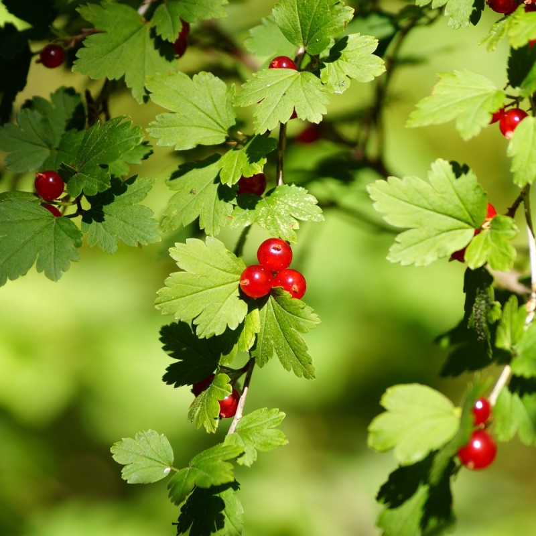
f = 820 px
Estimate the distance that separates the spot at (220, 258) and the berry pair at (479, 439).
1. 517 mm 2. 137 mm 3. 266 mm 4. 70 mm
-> 4
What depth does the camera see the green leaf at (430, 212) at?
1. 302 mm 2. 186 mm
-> 2
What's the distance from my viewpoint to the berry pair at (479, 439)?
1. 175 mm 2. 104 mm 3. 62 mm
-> 1
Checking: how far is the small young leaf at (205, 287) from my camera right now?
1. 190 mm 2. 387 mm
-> 1
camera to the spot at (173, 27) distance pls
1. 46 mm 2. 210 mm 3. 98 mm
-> 2
